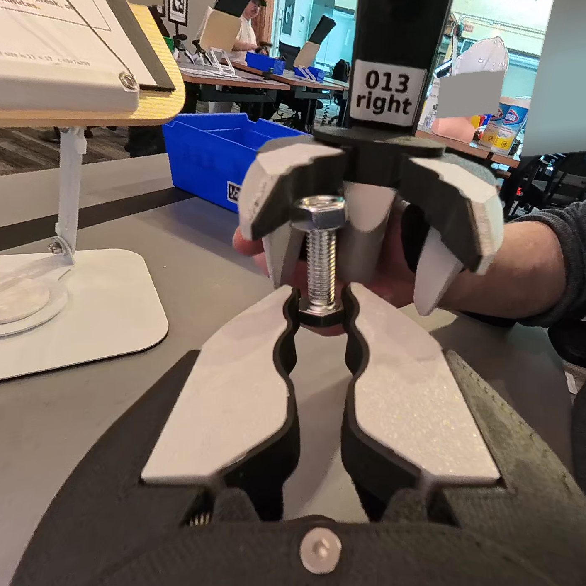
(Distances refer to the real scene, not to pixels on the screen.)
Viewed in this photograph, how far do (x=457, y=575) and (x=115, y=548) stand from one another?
0.169 ft

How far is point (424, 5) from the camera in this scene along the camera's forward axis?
0.163 metres

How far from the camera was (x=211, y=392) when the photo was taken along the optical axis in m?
0.080

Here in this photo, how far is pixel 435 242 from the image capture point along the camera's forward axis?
14.3 centimetres

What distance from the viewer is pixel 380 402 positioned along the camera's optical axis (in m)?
0.074

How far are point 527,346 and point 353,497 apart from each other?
308mm

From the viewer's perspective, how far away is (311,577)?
4.3cm

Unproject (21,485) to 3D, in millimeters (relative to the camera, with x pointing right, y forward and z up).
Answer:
(-149, 192, -108)

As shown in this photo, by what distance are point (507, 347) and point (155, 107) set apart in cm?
42.7

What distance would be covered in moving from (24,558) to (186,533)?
26 millimetres

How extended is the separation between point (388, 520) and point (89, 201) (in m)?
0.553

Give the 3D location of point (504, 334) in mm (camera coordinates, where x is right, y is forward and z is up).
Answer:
(265, 391, -53)

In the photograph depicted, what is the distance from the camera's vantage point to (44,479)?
19.5 centimetres

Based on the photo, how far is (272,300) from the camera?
11.6 cm

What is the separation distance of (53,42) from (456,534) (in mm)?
325

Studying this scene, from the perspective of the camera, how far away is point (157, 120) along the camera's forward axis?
292mm

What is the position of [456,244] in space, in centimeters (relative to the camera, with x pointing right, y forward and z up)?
(5.1, 9.9, 1.4)

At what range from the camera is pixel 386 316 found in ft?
0.342
